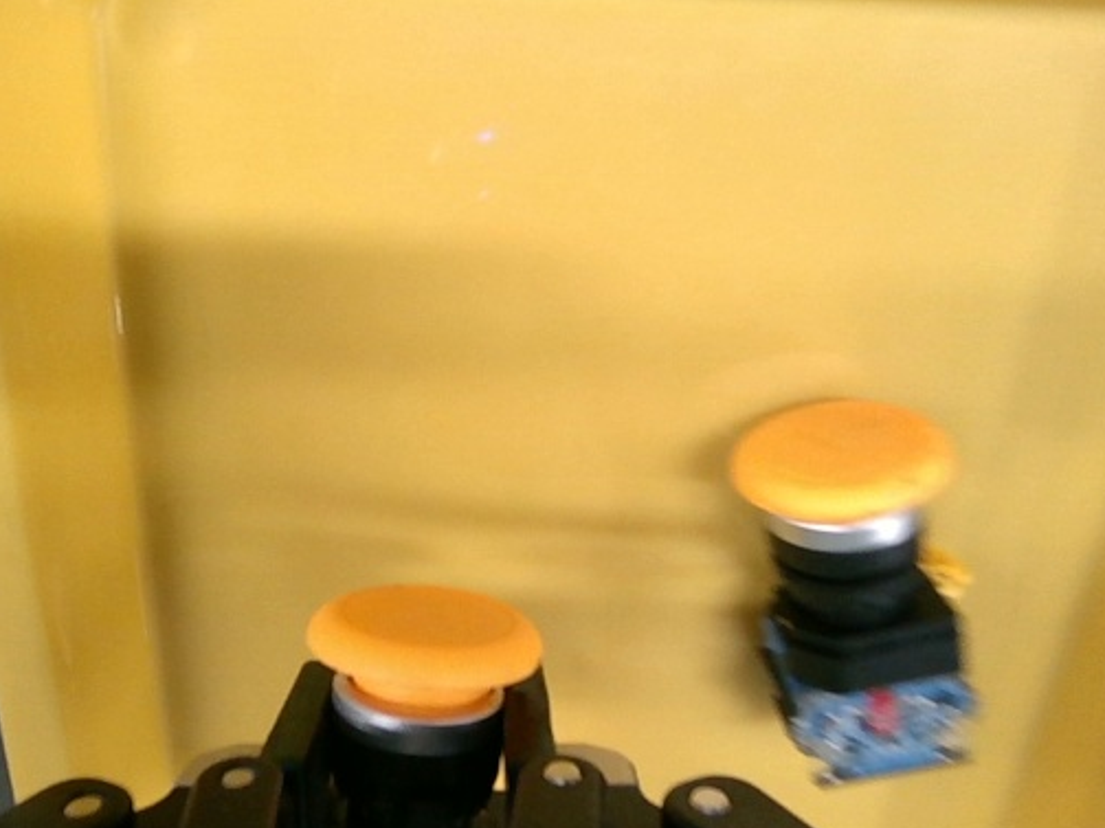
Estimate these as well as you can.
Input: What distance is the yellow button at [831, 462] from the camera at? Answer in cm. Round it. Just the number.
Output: 16
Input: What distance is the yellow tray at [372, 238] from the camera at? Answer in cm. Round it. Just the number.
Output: 17
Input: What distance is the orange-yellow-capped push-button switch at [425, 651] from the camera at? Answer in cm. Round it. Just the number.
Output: 13
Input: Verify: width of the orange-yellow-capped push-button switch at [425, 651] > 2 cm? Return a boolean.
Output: True
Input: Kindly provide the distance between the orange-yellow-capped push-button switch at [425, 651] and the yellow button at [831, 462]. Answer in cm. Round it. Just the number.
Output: 9
